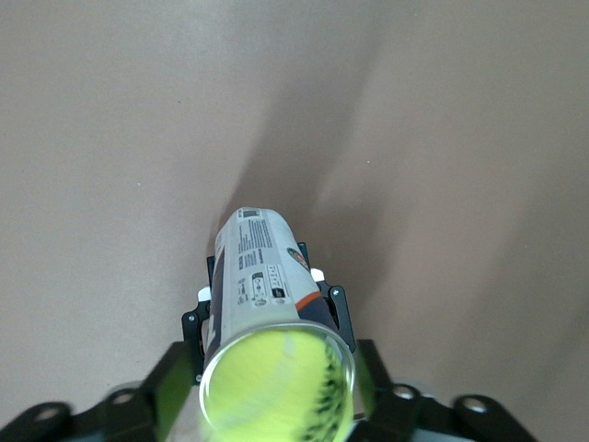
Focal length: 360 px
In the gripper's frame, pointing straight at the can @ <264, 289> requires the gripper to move up.
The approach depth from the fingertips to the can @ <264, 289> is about 0.6 inches.
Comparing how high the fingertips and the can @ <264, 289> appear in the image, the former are lower.
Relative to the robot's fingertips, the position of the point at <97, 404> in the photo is lower.
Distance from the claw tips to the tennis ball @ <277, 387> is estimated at 0.7 inches.
